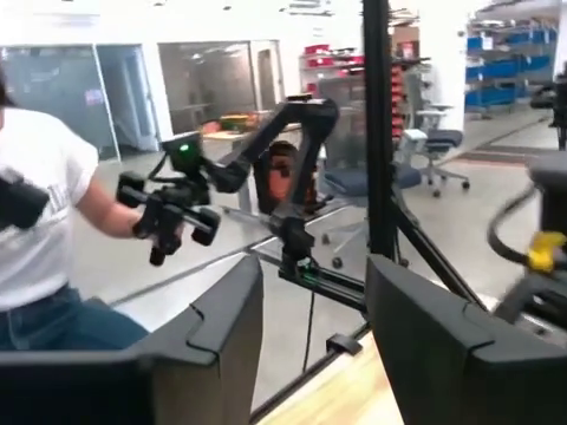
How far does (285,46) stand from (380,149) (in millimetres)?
4993

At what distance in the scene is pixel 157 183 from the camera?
612mm

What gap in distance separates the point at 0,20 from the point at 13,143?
4.702m

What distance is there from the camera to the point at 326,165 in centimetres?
248.2

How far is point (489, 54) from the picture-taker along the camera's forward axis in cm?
479.7

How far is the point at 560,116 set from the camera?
185.6 cm

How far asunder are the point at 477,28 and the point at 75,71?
4843mm

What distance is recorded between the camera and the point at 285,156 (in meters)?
3.181

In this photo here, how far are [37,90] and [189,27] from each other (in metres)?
1.932

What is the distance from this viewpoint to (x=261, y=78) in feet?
16.596

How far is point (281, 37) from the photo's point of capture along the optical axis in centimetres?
507.7

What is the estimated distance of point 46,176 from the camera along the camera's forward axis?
2.192ft

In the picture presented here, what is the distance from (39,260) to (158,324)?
1467 mm

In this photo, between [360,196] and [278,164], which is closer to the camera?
[360,196]

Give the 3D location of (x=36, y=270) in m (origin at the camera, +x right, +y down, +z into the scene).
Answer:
(-0.449, 0.106, 0.680)

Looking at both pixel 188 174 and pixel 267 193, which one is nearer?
pixel 188 174

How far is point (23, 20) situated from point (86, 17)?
652mm

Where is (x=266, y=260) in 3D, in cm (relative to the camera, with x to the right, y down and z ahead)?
(-11.7, 32.7, 261.5)

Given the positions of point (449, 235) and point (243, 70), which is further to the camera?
point (243, 70)

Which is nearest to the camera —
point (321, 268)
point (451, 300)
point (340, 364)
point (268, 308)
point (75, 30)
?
point (451, 300)

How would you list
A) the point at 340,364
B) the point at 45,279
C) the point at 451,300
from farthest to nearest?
the point at 45,279 > the point at 340,364 > the point at 451,300

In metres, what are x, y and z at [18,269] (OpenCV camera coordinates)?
(-0.464, 0.100, 0.655)

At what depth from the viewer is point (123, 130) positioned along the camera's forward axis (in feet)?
15.400
